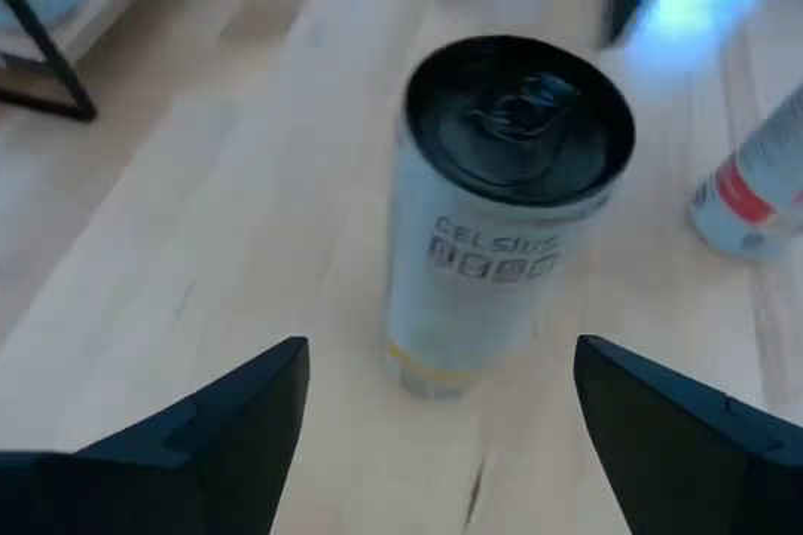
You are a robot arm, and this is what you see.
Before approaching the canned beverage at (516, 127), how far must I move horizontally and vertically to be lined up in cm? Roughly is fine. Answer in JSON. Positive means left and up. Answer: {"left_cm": -2, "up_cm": 5}
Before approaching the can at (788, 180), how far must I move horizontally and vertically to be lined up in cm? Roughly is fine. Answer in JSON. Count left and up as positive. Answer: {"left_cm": -18, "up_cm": 2}
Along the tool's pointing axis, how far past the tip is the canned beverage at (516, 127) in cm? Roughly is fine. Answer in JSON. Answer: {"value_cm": 2}
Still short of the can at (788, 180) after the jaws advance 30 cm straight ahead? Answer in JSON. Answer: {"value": false}
